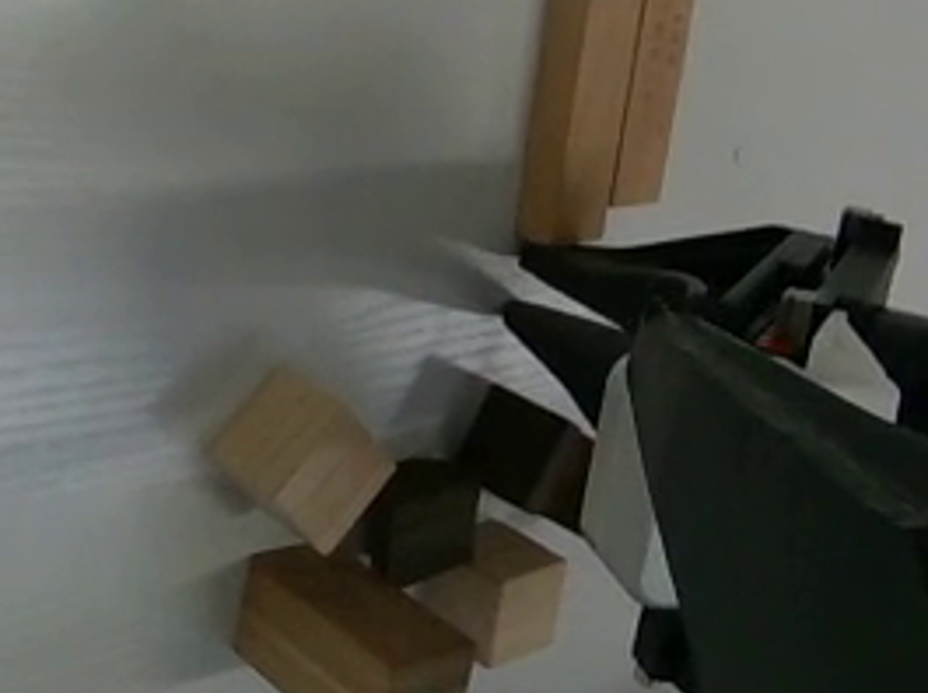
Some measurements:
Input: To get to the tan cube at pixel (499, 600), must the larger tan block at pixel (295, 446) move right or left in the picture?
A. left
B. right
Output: B
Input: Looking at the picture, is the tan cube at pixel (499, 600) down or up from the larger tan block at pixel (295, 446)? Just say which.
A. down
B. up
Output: A
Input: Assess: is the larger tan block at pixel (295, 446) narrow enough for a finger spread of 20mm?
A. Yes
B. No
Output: B
